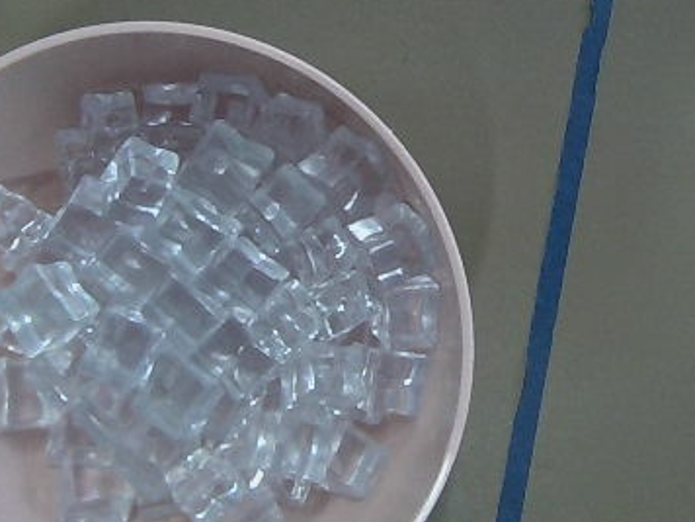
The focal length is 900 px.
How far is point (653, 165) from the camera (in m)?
0.37
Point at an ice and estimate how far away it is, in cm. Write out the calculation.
Position in the image: (20, 401)
Edges: (19, 360), (19, 431)
Size in pixels = 431 - 360 = 71 px
Actual size ≈ 2.5 cm
Distance = focal length · actual size / size in pixels = 900 · 2.5 / 71 = 31.7 cm
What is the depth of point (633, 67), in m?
0.37
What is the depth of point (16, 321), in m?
0.32
